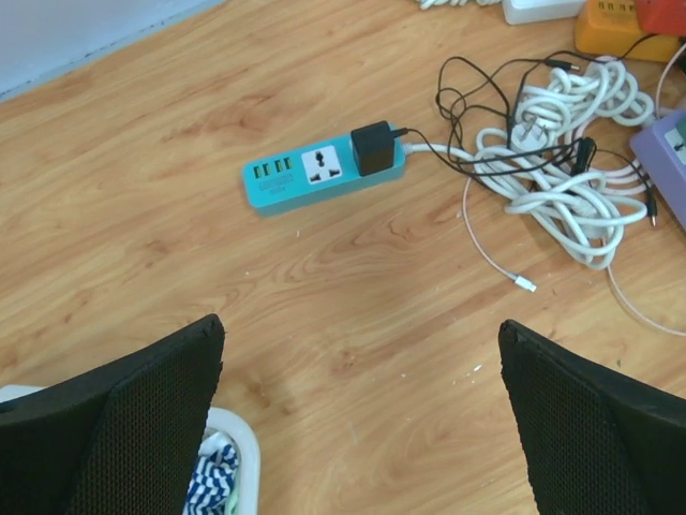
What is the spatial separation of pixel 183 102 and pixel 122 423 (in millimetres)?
494

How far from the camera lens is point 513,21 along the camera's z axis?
1.648 ft

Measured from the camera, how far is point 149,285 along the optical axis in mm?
475

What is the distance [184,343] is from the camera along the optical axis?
0.116 metres

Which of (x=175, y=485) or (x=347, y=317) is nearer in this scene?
(x=175, y=485)

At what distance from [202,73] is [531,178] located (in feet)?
1.217

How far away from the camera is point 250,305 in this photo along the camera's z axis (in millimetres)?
462

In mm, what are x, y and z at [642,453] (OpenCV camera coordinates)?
(45, 29, 67)

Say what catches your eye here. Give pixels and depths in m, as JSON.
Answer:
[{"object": "black plug", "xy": [373, 146], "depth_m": 0.404}, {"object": "teal socket strip", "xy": [297, 178], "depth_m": 0.455}]

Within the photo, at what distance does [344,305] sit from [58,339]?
0.289 metres

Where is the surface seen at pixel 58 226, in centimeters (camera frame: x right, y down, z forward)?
(-30.0, -3.2, 49.7)

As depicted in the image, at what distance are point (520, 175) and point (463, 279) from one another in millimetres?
112

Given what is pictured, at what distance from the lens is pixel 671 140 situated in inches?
16.30

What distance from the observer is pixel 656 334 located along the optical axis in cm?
42.5

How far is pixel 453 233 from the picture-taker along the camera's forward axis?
46.2cm

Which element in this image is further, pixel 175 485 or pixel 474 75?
pixel 474 75

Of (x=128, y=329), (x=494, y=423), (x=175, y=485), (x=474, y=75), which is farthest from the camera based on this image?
(x=474, y=75)

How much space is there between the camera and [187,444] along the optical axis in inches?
4.62
